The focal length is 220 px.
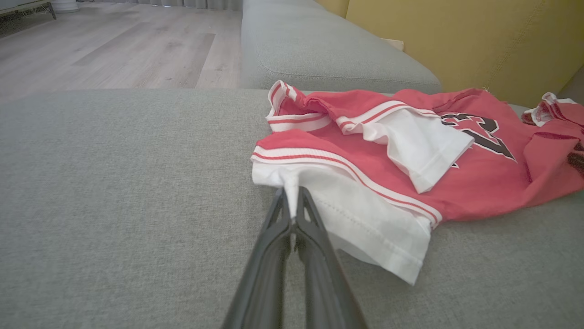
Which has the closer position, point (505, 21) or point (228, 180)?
point (228, 180)

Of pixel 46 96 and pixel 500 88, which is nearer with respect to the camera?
pixel 46 96

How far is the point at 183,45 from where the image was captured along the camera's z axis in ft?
5.392

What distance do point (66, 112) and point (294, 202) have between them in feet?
1.057

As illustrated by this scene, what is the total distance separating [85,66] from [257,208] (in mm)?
1672

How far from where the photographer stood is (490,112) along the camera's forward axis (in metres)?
0.304

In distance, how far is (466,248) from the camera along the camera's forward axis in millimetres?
164

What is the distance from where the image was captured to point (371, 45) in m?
0.730

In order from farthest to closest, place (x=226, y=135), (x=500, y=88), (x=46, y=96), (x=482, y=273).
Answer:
(x=500, y=88), (x=46, y=96), (x=226, y=135), (x=482, y=273)

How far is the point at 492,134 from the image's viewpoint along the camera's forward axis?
0.852 ft

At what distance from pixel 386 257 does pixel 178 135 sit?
0.705 feet

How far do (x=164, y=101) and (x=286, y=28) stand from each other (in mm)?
619

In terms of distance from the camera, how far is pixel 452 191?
0.194 meters

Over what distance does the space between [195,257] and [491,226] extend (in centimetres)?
23.2

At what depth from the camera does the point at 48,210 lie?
0.149 meters

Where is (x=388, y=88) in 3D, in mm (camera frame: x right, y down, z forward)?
(255, -226, 585)

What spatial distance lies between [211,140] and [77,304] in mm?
155

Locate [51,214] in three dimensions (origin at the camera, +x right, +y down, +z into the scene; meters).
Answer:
(-0.168, 0.029, 0.148)

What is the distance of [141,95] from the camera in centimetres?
30.1

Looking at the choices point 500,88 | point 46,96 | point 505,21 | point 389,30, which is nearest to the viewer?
point 46,96

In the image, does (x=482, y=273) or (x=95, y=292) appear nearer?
(x=95, y=292)

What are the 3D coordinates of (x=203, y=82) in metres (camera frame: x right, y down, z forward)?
(-0.480, -0.498, 1.201)

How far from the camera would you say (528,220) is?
7.45 inches
